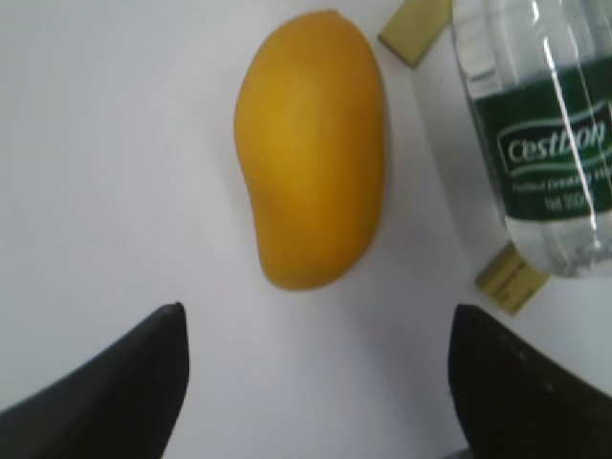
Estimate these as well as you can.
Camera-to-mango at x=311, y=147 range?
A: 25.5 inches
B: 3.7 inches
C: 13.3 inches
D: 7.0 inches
D

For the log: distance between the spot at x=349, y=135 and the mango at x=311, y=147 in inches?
0.6 inches

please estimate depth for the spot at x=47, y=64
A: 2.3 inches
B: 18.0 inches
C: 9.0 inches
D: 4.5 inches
C

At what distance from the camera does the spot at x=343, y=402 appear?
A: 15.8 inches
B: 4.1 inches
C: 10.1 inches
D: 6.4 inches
C

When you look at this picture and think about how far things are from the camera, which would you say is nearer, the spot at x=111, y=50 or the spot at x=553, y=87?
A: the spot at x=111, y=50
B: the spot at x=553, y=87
B

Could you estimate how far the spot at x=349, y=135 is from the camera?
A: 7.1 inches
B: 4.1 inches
A

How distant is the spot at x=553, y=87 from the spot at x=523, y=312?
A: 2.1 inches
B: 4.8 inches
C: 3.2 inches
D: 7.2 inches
B

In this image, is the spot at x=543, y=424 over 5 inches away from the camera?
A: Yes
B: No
B

